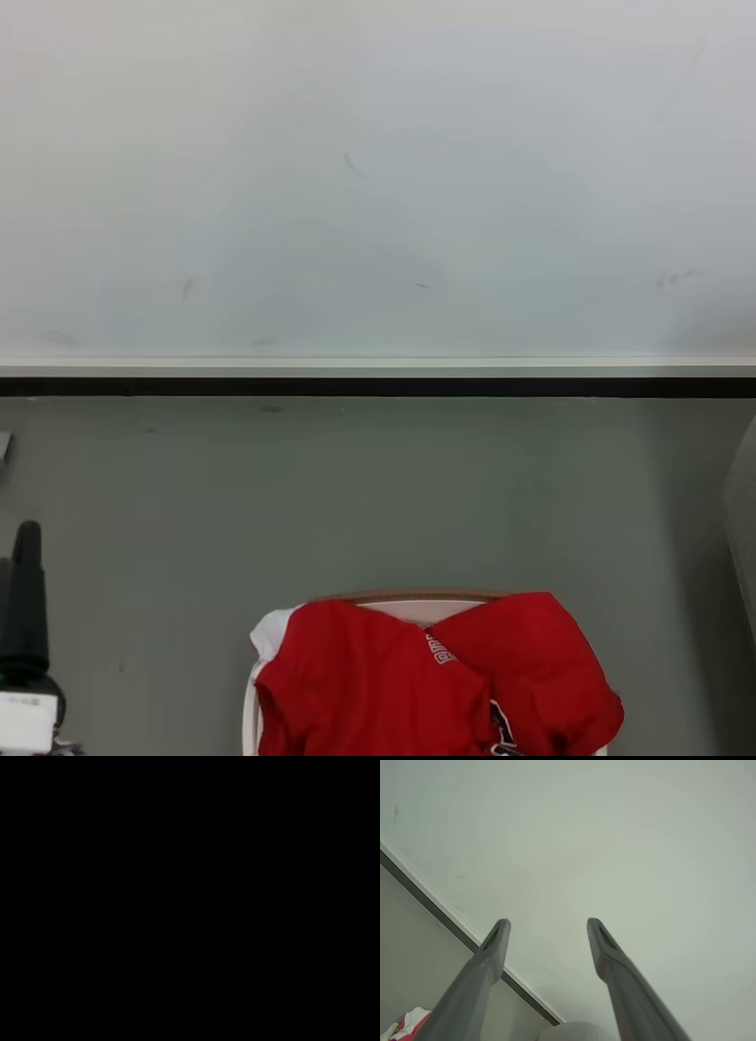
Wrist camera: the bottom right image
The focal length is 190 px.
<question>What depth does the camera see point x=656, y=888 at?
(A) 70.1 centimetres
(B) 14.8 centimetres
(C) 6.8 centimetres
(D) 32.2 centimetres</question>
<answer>A</answer>
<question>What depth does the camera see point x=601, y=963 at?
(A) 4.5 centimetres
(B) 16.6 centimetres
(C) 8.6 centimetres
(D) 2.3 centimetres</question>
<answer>C</answer>
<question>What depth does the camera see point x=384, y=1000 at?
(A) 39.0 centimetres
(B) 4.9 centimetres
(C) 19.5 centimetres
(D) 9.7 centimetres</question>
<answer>A</answer>
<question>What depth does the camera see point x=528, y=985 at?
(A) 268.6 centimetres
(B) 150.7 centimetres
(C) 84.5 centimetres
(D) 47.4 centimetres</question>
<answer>C</answer>
